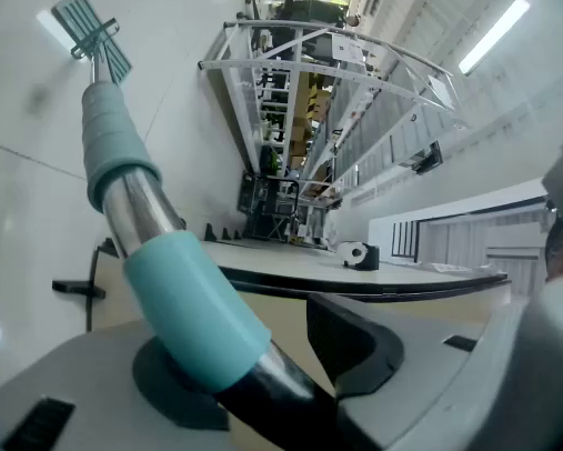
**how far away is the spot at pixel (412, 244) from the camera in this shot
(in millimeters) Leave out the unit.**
3249

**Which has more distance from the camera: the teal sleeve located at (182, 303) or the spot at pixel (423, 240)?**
spot at pixel (423, 240)

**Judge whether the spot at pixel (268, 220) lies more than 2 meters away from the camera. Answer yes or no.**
Yes.

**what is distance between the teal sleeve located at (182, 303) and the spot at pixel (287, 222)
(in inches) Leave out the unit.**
122.8

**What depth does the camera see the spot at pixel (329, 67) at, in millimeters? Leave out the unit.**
662

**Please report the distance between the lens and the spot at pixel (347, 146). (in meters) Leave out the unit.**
2.114

